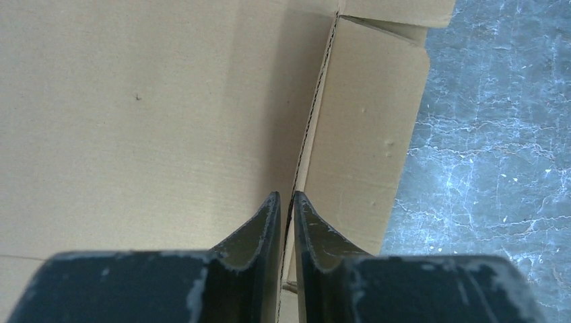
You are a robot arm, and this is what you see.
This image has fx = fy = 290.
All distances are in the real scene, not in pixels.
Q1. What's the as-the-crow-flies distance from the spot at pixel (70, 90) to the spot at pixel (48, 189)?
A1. The estimated distance from the spot at pixel (48, 189) to the spot at pixel (70, 90) is 7 centimeters.

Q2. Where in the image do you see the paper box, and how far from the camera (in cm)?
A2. (135, 121), 19 centimeters

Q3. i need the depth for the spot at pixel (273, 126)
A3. The distance between the lens and the spot at pixel (273, 126) is 20 centimeters.

